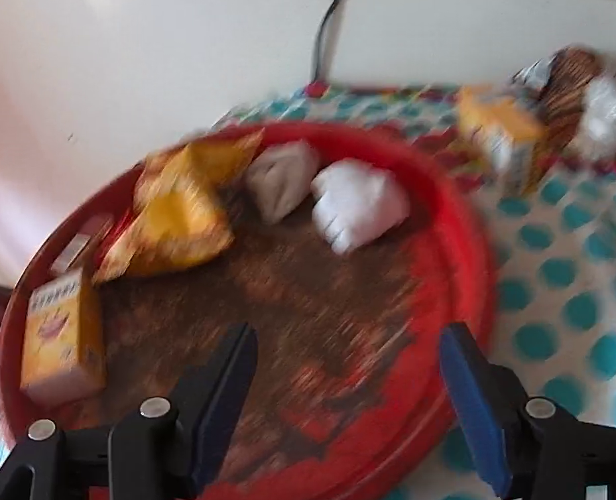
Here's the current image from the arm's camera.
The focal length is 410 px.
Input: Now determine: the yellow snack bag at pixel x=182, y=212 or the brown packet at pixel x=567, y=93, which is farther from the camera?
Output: The brown packet.
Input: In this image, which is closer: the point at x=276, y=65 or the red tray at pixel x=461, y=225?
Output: The red tray at pixel x=461, y=225.
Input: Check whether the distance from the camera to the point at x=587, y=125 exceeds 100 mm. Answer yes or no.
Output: Yes.
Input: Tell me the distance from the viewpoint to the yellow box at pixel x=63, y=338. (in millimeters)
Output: 216 mm.
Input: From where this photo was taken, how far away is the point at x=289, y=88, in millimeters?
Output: 454 mm.
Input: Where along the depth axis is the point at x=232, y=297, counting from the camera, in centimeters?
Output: 25.6 cm.
